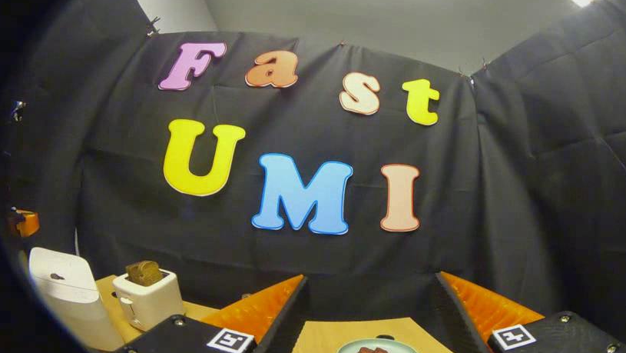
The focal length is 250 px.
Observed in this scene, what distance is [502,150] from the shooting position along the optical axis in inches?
31.65

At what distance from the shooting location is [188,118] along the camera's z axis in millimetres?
906

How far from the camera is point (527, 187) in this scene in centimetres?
65.2

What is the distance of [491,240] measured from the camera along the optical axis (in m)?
0.719

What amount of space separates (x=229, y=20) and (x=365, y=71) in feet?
7.066

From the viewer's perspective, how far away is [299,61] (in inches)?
39.48

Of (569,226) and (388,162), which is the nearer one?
(569,226)

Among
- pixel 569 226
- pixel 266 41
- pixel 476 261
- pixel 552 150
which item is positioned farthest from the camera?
pixel 266 41

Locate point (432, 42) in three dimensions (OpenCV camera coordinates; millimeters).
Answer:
(1103, -1538, 1922)

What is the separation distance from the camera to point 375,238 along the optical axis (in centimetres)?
84.6

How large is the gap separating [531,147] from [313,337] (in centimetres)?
105.0

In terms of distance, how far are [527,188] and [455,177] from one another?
316 mm

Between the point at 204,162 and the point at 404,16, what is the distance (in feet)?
7.031

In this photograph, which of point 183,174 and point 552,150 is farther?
point 183,174

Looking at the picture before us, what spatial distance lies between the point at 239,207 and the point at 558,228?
43.44 inches

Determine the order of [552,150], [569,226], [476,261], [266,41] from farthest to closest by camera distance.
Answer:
[266,41], [476,261], [552,150], [569,226]

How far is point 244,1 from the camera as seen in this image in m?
1.821

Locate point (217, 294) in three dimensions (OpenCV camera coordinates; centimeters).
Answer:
(-38.7, 49.3, 78.5)

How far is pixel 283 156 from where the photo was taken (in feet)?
2.973

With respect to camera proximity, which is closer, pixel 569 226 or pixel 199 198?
pixel 569 226

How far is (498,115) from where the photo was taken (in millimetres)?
842

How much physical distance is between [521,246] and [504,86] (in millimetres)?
813

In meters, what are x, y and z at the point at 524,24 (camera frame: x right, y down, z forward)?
(1.782, -1.613, 1.163)
